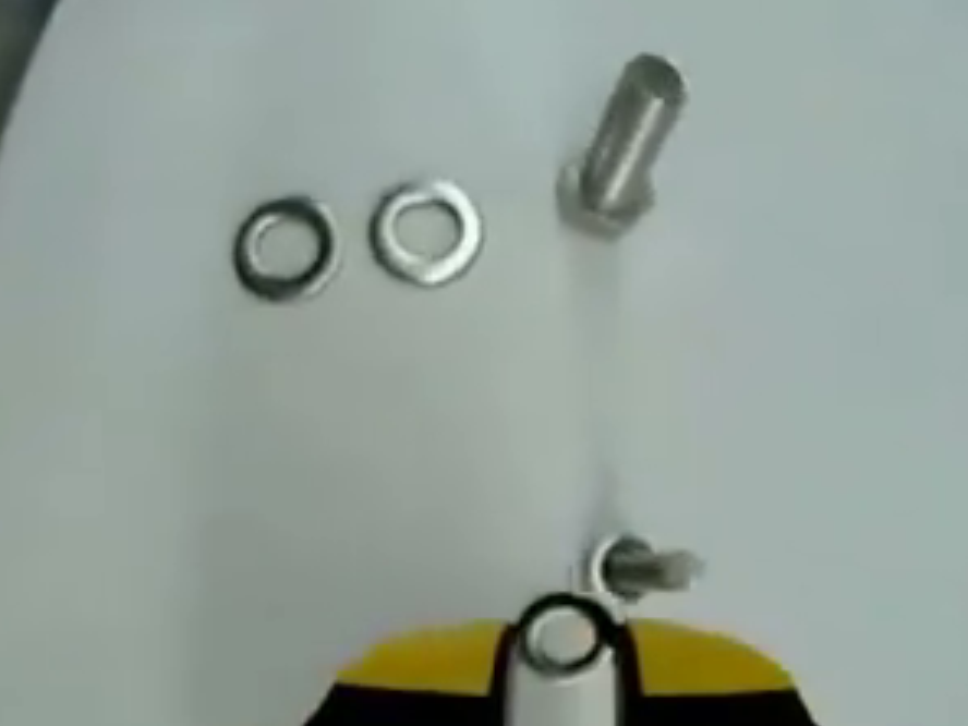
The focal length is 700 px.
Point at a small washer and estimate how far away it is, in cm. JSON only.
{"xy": [436, 191], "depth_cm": 22.3}
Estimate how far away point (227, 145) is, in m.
0.217
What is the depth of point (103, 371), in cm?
18.6
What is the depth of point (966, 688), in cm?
19.5
